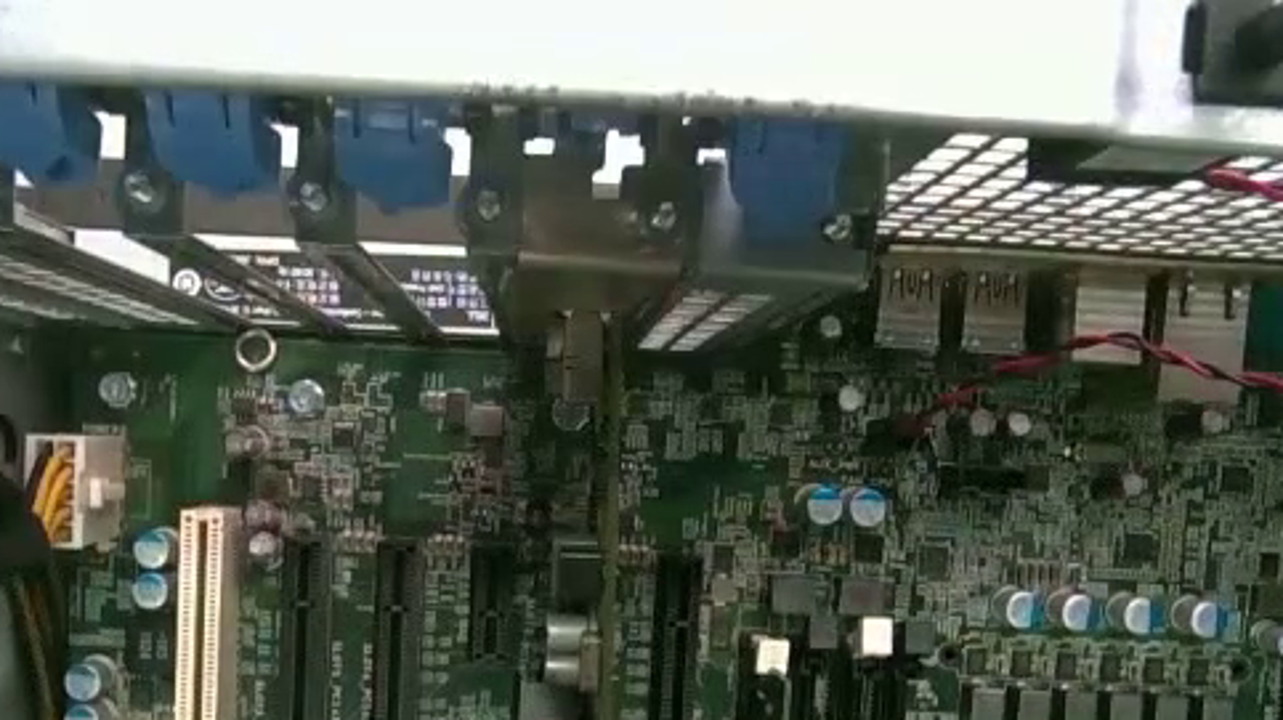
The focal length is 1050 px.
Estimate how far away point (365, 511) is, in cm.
23.2
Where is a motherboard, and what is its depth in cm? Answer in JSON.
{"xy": [824, 638], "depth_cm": 21.5}
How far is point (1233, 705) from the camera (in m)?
0.234
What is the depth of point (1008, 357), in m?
0.220
